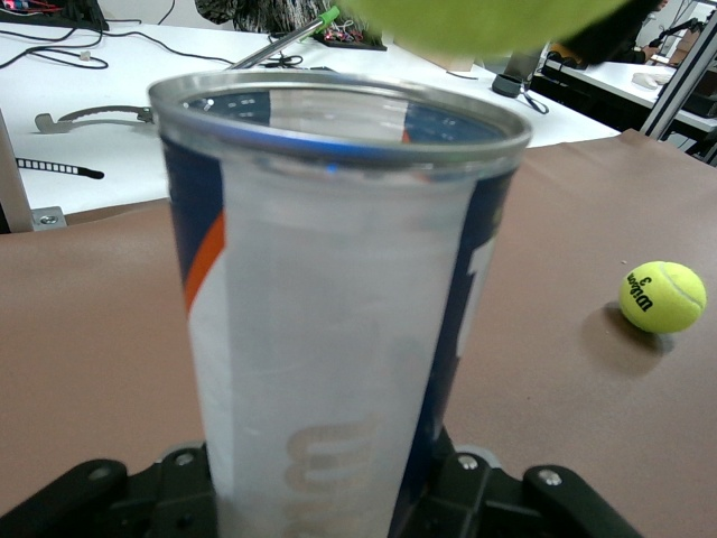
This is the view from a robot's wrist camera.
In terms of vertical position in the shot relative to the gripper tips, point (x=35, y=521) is further down.
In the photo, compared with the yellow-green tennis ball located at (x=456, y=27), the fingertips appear lower.
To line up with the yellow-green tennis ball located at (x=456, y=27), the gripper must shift right.
